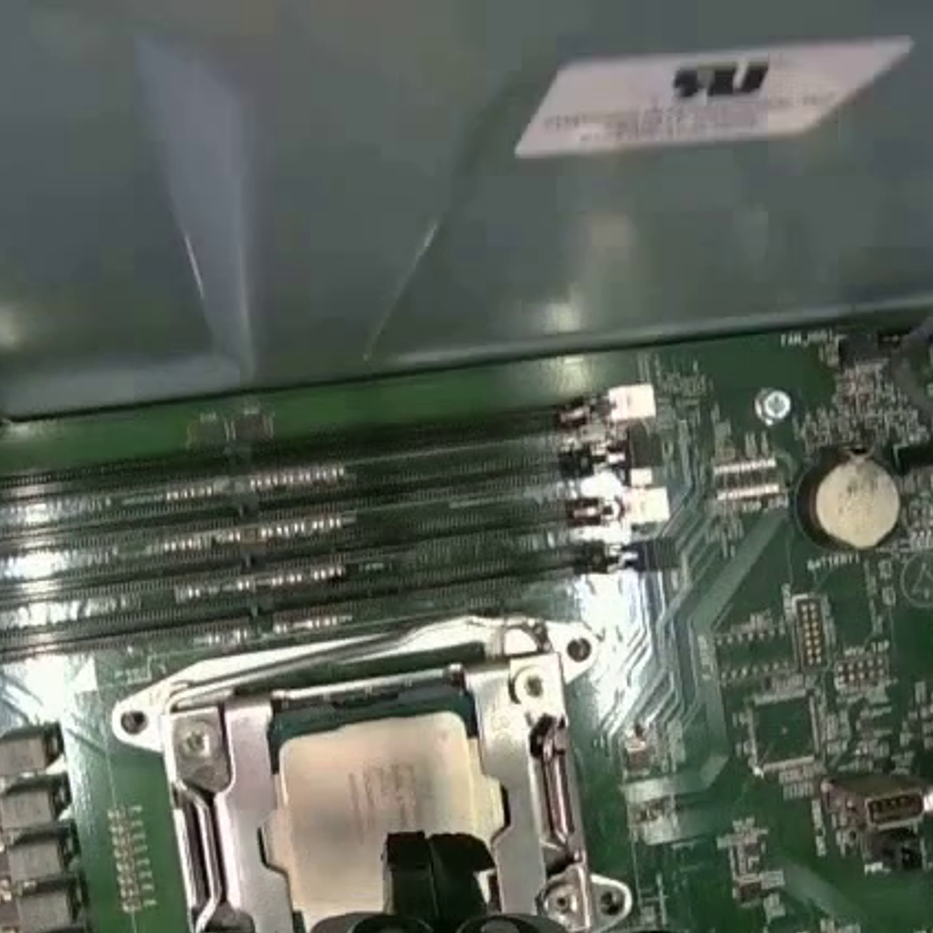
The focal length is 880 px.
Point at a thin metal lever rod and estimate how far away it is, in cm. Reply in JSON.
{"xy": [339, 654], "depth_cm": 18.0}
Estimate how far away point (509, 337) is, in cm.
16.8
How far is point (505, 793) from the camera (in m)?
0.179
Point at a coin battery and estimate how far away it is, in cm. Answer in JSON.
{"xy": [846, 496], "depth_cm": 18.9}
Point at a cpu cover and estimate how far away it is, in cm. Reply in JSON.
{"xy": [524, 760], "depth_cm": 18.0}
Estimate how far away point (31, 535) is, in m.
0.173
